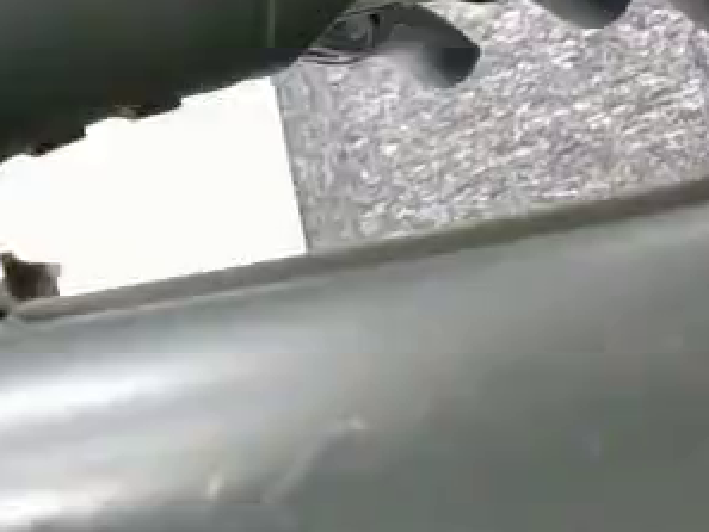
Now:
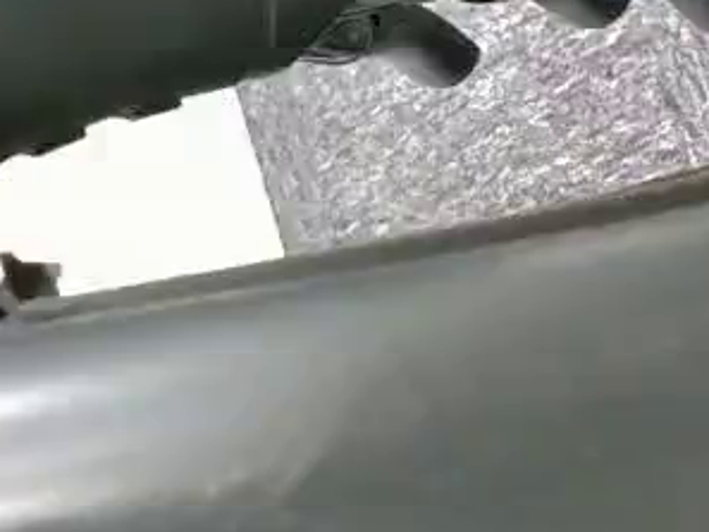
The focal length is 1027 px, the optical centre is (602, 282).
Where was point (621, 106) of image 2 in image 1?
[653, 58]
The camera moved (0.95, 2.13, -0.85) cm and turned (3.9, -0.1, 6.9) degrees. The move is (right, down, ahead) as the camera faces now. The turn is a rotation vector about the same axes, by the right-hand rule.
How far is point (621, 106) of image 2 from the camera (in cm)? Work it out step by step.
In image 1: (653, 58)
Lens distortion: small
Without the rotation = (653, 58) rotated by (-3.9, 0.1, -6.9) degrees = (631, 126)
Shift in y = 126 − 106 = 20 px
Pixels from centre = 126 − 282 = -156 px
Depth = (focal length × move down − pixels from centre × move ahead) ÷ shift = (1027 × 2.13 − (-156) × (-0.85)) ÷ 20 = (2187.51 − 132.6) ÷ 20 = 2054.91 ÷ 20 = 102.7 cm
